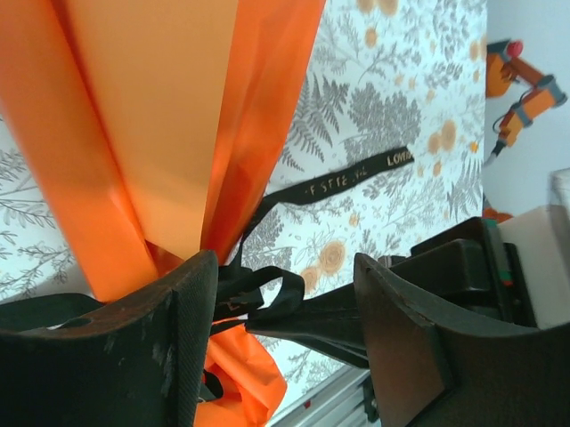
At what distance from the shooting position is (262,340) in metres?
0.35

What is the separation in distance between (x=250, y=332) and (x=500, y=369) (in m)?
0.15

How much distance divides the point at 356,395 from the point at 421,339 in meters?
0.45

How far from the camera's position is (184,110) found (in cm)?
15.1

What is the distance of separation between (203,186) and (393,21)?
362 millimetres

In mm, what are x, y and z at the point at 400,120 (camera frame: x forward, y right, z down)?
(440, 150, -119)

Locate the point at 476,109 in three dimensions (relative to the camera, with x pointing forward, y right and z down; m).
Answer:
(0.560, 0.315, -0.169)

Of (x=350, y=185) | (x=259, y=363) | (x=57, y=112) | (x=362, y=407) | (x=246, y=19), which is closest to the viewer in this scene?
(x=57, y=112)

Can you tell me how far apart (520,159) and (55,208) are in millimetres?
709

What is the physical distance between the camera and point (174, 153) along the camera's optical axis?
0.535 ft

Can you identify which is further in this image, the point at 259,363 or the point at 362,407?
the point at 362,407

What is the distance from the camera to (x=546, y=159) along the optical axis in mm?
590

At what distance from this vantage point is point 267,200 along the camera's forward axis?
1.067 feet

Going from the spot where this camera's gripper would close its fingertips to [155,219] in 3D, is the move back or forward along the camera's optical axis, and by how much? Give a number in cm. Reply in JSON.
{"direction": "forward", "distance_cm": 4.1}

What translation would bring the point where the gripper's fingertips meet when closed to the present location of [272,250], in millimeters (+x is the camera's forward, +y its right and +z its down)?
(192, -11, 17)

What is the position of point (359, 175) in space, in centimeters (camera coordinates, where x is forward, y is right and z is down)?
(40.4, 9.0, -4.5)

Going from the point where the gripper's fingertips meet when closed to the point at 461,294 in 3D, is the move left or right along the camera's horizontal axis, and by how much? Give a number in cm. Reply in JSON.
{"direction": "right", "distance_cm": 6.9}

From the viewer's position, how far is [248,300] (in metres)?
0.21

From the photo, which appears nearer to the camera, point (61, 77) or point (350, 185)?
point (61, 77)

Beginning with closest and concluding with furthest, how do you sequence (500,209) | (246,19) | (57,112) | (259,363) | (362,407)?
(57,112) → (246,19) → (259,363) → (362,407) → (500,209)

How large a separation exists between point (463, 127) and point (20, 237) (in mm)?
575

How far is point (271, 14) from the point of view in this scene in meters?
0.19

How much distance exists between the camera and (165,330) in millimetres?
86

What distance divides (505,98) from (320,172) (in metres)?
0.47

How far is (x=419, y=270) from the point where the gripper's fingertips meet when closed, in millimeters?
59

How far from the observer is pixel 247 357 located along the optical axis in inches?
10.61
